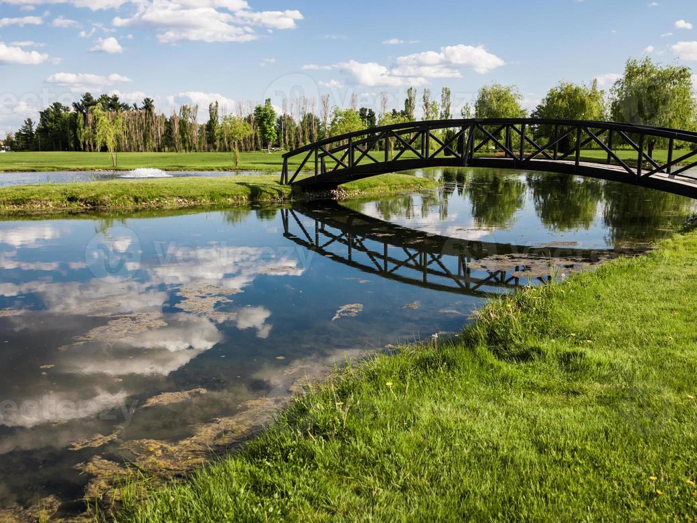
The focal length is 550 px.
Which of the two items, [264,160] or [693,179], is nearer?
[693,179]

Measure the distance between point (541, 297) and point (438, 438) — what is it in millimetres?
4843

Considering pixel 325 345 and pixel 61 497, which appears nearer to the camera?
pixel 61 497

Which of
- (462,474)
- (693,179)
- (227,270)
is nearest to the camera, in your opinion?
(462,474)

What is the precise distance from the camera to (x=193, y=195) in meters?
25.9

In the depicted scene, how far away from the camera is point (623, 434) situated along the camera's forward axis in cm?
441

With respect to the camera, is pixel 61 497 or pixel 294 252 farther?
pixel 294 252

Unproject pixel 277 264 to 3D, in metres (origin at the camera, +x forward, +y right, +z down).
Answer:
(13.51, -1.75, 0.07)

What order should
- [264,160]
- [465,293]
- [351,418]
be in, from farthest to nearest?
[264,160] → [465,293] → [351,418]

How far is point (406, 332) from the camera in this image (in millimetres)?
8525

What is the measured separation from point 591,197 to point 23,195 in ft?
90.8

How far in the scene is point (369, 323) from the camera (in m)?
8.99

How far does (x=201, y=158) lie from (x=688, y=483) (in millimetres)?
61951

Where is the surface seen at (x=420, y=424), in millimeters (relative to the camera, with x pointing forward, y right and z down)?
(4829, 635, 1434)

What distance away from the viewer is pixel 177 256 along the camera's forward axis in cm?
1432

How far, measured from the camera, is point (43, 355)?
25.0 feet

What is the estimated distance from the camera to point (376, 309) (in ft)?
32.1

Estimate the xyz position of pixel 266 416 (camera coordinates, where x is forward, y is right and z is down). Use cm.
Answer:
(585, -88, 167)

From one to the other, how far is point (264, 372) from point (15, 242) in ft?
41.8

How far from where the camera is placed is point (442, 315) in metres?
9.42

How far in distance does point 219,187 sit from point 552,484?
25364 mm

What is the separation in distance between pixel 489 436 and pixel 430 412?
0.69 meters

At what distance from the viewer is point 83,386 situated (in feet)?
22.0
